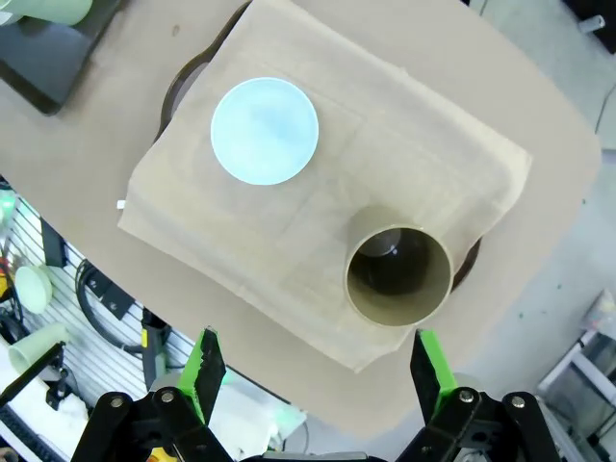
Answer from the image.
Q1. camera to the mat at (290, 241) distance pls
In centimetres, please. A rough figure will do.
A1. That's 42 centimetres.

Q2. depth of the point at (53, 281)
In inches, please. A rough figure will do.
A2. About 25 inches from the camera.

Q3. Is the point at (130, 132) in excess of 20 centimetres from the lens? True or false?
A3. true

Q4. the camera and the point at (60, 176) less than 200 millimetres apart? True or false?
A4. false

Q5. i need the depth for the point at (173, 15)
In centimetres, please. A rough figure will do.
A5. Its depth is about 36 centimetres.

